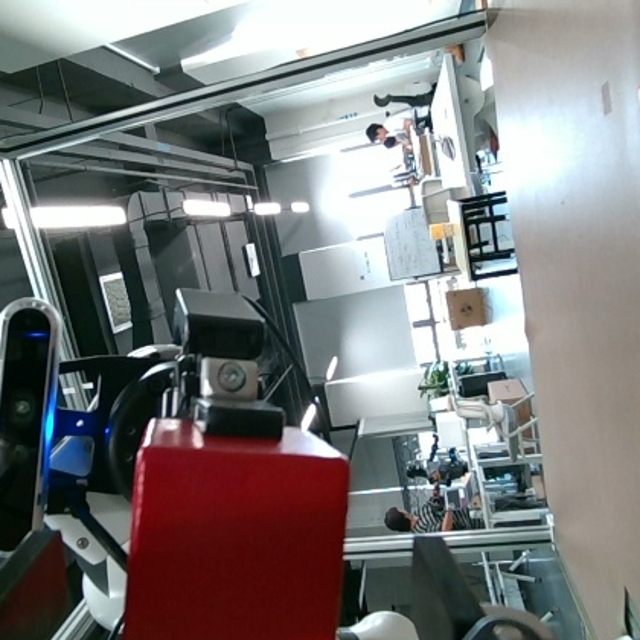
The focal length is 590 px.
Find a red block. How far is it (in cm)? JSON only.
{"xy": [240, 517], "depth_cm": 15.4}
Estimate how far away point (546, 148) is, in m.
0.874
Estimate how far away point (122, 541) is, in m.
0.308
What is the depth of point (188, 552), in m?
0.152
